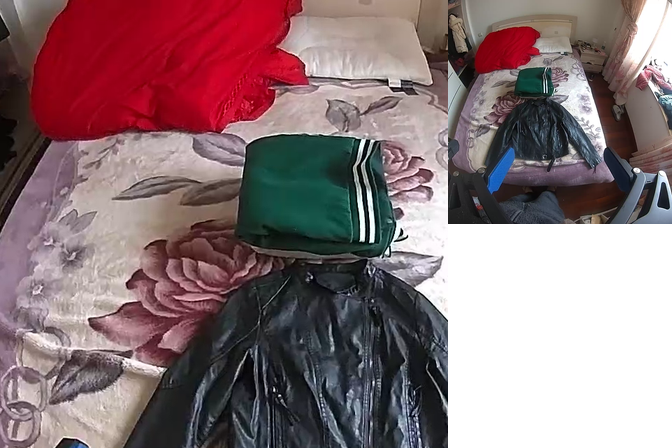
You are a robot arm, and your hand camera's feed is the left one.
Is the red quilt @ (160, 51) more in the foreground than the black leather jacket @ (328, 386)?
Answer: no
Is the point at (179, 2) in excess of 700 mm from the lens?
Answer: yes
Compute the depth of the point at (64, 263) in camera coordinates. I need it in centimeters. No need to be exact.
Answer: About 98 cm from the camera.
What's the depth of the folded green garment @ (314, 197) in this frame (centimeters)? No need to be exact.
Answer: Maybe 84 cm.
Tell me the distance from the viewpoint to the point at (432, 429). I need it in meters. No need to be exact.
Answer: I'd estimate 0.62 m.
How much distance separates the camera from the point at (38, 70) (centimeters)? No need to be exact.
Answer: It's roughly 133 cm from the lens.
